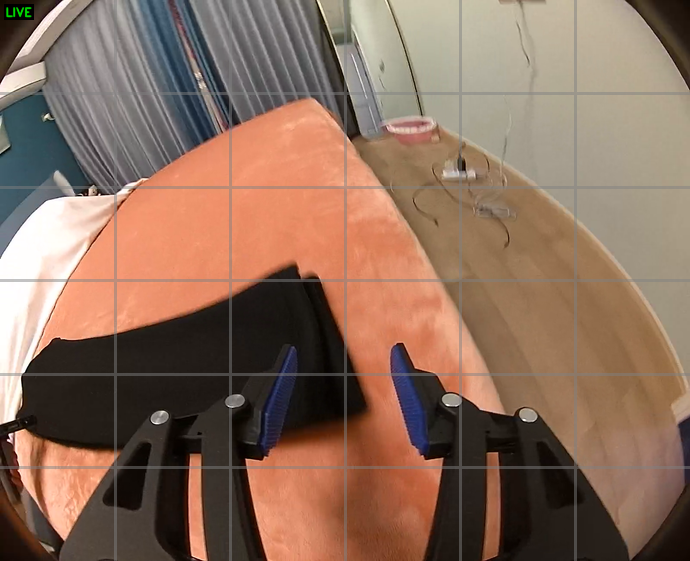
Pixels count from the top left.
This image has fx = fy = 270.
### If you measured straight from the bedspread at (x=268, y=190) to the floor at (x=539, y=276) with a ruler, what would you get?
about 78.3 cm

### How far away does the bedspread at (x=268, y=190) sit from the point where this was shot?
about 33.1 cm

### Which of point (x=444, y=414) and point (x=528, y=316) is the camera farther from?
point (x=528, y=316)

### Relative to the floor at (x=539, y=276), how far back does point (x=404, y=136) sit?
about 84.5 cm

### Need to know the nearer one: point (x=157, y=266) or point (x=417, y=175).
point (x=157, y=266)

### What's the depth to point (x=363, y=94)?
about 163.8 cm

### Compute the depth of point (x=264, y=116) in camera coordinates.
about 109.7 cm

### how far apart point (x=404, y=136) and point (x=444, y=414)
about 178.5 cm

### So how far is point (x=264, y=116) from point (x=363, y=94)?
about 97.3 cm

